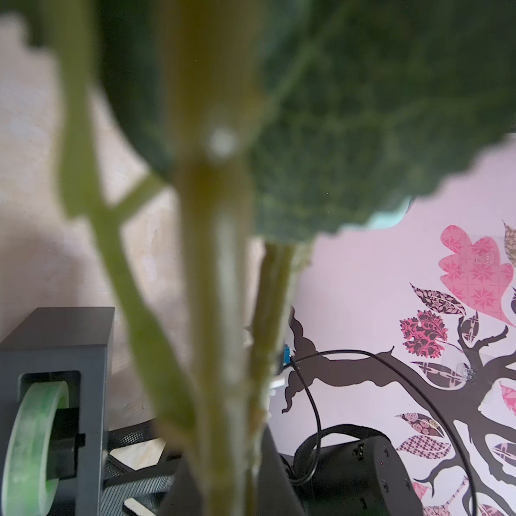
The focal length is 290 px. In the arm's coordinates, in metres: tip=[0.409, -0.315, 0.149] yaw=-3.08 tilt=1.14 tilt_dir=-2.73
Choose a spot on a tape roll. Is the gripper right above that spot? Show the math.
Tape roll: at (28, 491)
Where the gripper would land: (80, 359)
Error right in the picture ≈ -0.026 m
Error up in the picture ≈ -0.037 m
Picture right, in the arm's axes = (cos(yaw), sin(yaw)) = (cos(-3.08), sin(-3.08)) = (-0.998, -0.062)
Picture up, in the arm's axes = (-sin(yaw), cos(yaw)) = (0.062, -0.998)
Move = error right × picture right + error up × picture up = -0.026 × (-0.998, -0.062) + (-0.037) × (0.062, -0.998) = (0.024, 0.039) m
Goal = tip + move = (0.409, -0.315) + (0.024, 0.039) = (0.433, -0.276) m
Distance to move = √(0.024² + 0.039²) = 0.046 m
Lined up (within 0.02 m)? 0.046 ≥ 0.02, so no
